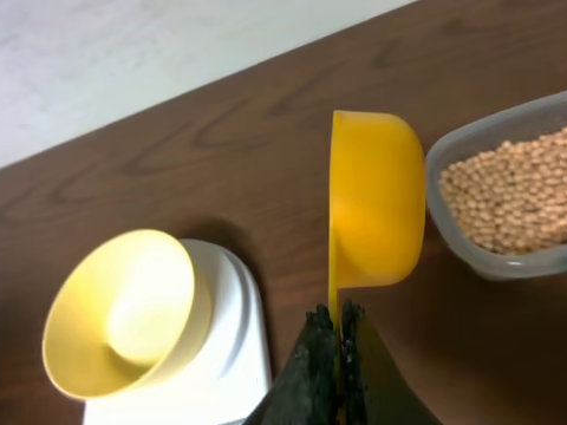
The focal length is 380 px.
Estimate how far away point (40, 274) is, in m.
0.429
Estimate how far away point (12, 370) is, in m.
0.369
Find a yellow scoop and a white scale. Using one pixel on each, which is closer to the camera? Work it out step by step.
Yellow scoop: pixel (376, 149), depth ≈ 10.2 cm
White scale: pixel (213, 393), depth ≈ 27.1 cm
Depths: 10.2 < 27.1
Closer to the camera: yellow scoop
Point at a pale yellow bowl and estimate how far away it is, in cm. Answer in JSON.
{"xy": [126, 326], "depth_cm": 29.9}
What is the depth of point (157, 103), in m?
0.513
